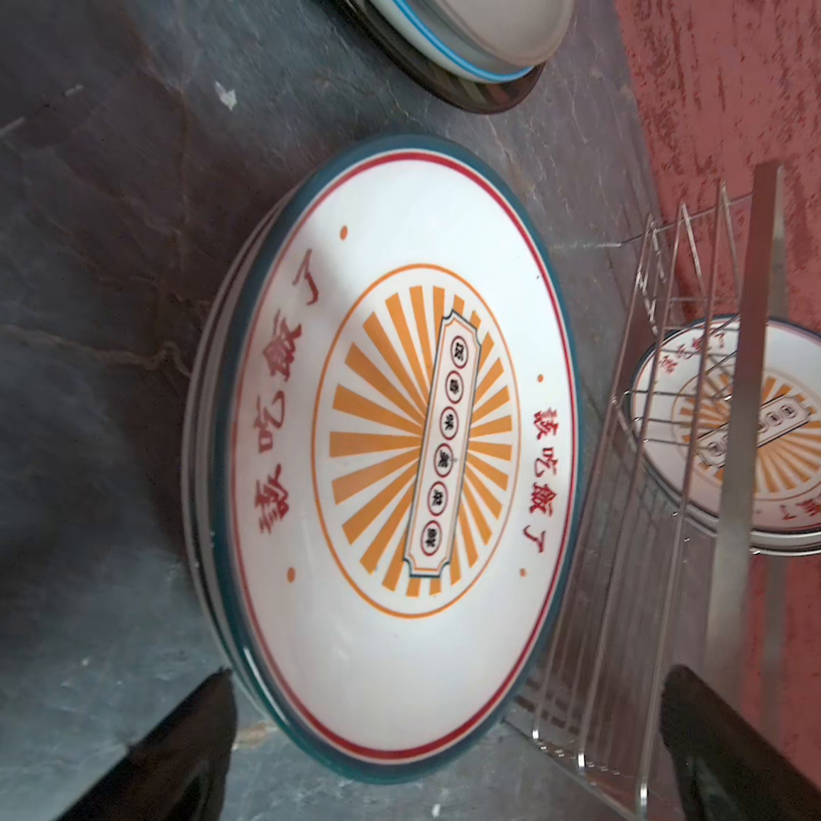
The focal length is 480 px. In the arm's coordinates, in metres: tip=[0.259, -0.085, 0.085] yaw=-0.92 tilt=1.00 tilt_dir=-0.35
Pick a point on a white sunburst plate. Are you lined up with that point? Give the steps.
White sunburst plate: pixel (390, 507)
Spot straight below the gripper: (291, 635)
Gap right in the image ≈ 0.047 m
Gap up in the image ≈ 0.025 m
Image right, in the arm's axes = (cos(yaw), sin(yaw)) = (cos(-0.92), sin(-0.92)) = (0.606, -0.796)
Image up, in the arm's axes = (-sin(yaw), cos(yaw)) = (0.796, 0.606)
Move = gap right · image right + gap up · image up = 0.047 · (0.606, -0.796) + 0.025 · (0.796, 0.606) = (0.048, -0.022) m
Goal = tip + move = (0.259, -0.085) + (0.048, -0.022) = (0.307, -0.107) m
Length of the move = √(0.048² + (-0.022)²) = 0.053 m
Lined up (within 0.02 m)? 0.053 ≥ 0.02, so no
